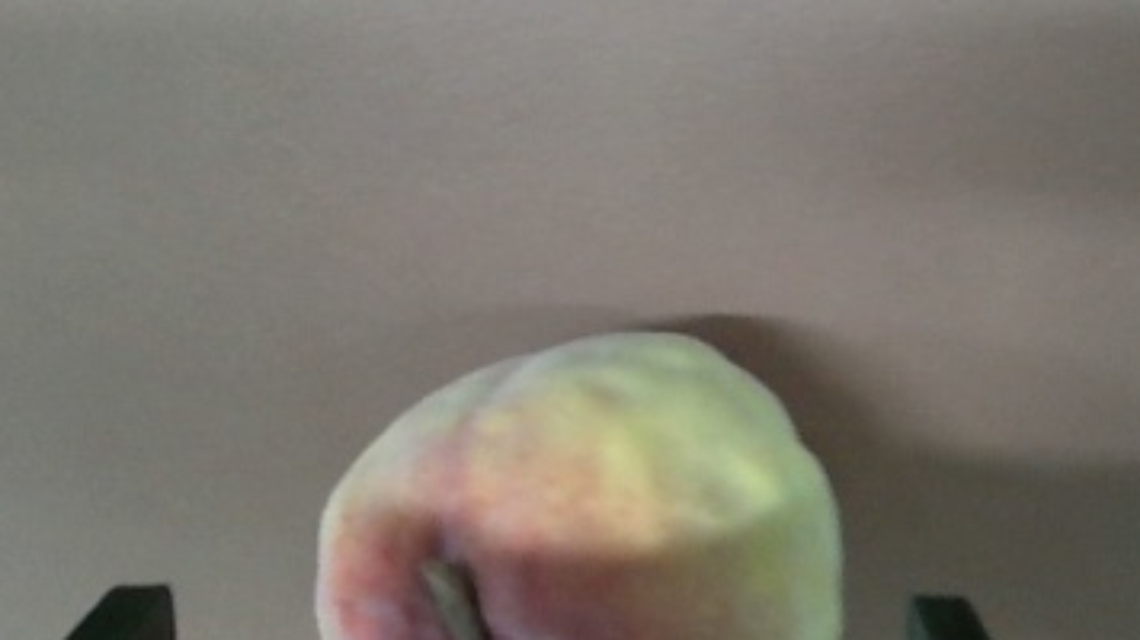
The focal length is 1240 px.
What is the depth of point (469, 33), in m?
0.222
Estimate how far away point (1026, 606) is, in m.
0.213
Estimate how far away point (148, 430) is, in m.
0.269
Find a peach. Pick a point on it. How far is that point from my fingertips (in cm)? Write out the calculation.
Where the fingertips would meet: pixel (551, 622), depth ≈ 16.4 cm
Peach: pixel (584, 616), depth ≈ 16.2 cm
Forward = object depth - fingertip depth = 16.2 - 16.4 = -0.2 cm
Right of the fingertips ≈ 0.4 cm
Down from the fingertips ≈ -0.2 cm
Distance = √(forward² + right² + down²) = √((-0.2)² + 0.4² + (-0.2)²) = 0.5 cm
